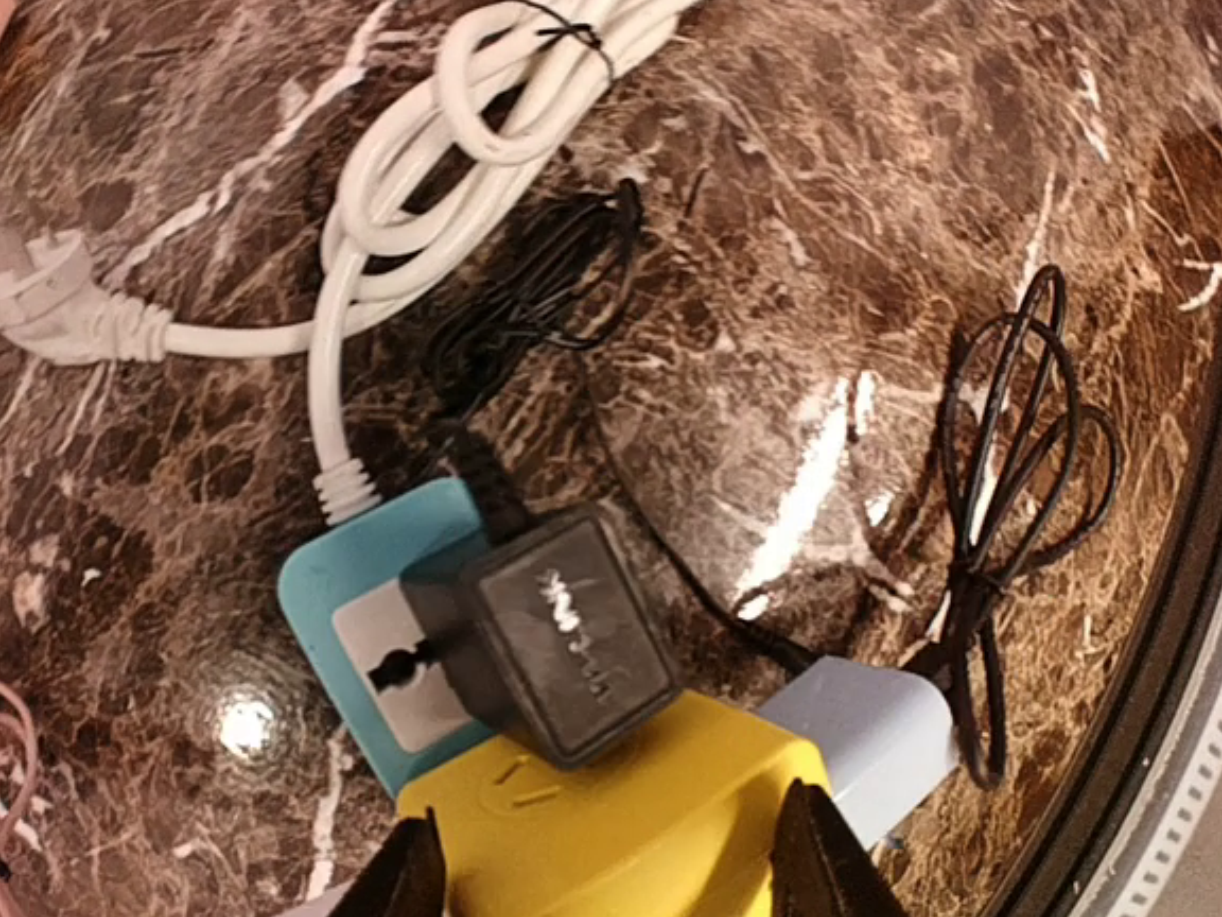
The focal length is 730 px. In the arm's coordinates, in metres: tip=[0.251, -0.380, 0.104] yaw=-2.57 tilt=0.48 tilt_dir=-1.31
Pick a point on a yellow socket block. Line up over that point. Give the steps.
Yellow socket block: at (605, 884)
Going straight down, the gripper lands at: (572, 847)
Offset right in the picture ≈ 0.002 m
Offset up in the picture ≈ 0.001 m
Picture right, in the arm's axes = (cos(yaw), sin(yaw)) = (cos(-2.57), sin(-2.57)) = (-0.841, -0.541)
Picture up, in the arm's axes = (-sin(yaw), cos(yaw)) = (0.541, -0.841)
Move = offset right × picture right + offset up × picture up = 0.002 × (-0.841, -0.541) + 0.001 × (0.541, -0.841) = (-0.001, -0.002) m
Target = tip + move = (0.251, -0.380) + (-0.001, -0.002) = (0.250, -0.382) m
Length of the move = √((-0.001)² + (-0.002)²) = 0.002 m
Already lined up (within 0.02 m)? 0.002 < 0.02, so yes
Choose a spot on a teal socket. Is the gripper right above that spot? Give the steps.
Teal socket: at (365, 661)
Going straight down, the gripper lands at: (572, 847)
Offset right in the picture ≈ -0.033 m
Offset up in the picture ≈ 0.017 m
Picture right, in the arm's axes = (cos(yaw), sin(yaw)) = (cos(-2.57), sin(-2.57)) = (-0.841, -0.541)
Picture up, in the arm's axes = (-sin(yaw), cos(yaw)) = (0.541, -0.841)
Move = offset right × picture right + offset up × picture up = -0.033 × (-0.841, -0.541) + 0.017 × (0.541, -0.841) = (0.037, 0.004) m
Target = tip + move = (0.251, -0.380) + (0.037, 0.004) = (0.288, -0.376) m
Length of the move = √(0.037² + 0.004²) = 0.037 m
Lined up (within 0.02 m)? 0.037 ≥ 0.02, so no
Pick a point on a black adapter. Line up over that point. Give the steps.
Black adapter: at (563, 637)
Going straight down, the gripper lands at: (572, 847)
Offset right in the picture ≈ 0.001 m
Offset up in the picture ≈ 0.029 m
Picture right, in the arm's axes = (cos(yaw), sin(yaw)) = (cos(-2.57), sin(-2.57)) = (-0.841, -0.541)
Picture up, in the arm's axes = (-sin(yaw), cos(yaw)) = (0.541, -0.841)
Move = offset right × picture right + offset up × picture up = 0.001 × (-0.841, -0.541) + 0.029 × (0.541, -0.841) = (0.015, -0.025) m
Target = tip + move = (0.251, -0.380) + (0.015, -0.025) = (0.266, -0.405) m
Length of the move = √(0.015² + (-0.025)²) = 0.029 m
Already lined up (within 0.02 m)? 0.029 ≥ 0.02, so no
